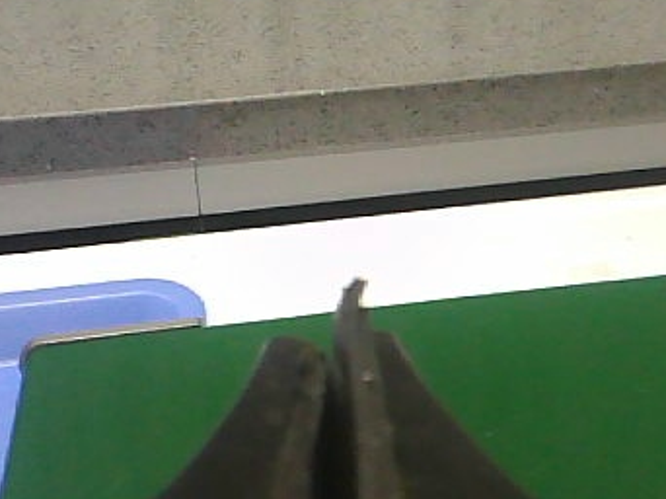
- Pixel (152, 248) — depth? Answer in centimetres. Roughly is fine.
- As far as I can tell, pixel (152, 248) is 60 cm from the camera.
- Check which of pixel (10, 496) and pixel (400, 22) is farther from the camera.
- Of pixel (10, 496) and pixel (400, 22), the one sitting further away is pixel (400, 22).
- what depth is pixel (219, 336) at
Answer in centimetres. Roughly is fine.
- Pixel (219, 336) sits 43 cm from the camera.
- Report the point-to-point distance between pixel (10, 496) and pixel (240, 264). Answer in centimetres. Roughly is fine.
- The real-world distance between pixel (10, 496) and pixel (240, 264) is approximately 24 cm.
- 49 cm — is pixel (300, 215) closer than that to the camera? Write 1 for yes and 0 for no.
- 0
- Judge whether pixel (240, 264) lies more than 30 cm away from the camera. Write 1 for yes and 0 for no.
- 1
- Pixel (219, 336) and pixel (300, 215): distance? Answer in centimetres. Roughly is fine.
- The 3D distance between pixel (219, 336) and pixel (300, 215) comes to 20 cm.
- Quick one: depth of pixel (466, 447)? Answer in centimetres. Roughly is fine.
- Seen from the camera, pixel (466, 447) lies at a depth of 9 cm.
